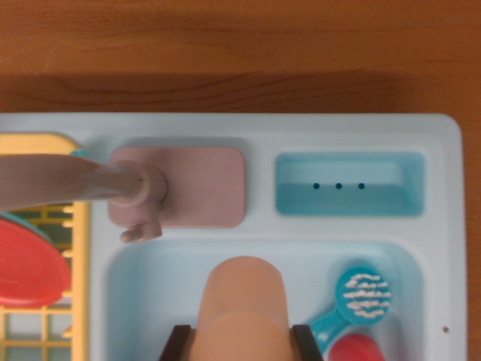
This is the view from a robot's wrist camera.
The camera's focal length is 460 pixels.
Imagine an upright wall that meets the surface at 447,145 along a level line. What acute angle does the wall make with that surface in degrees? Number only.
80
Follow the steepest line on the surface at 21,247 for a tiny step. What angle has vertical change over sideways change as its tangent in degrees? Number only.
45
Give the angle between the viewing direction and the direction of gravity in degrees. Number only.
3
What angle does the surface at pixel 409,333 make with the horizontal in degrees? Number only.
86
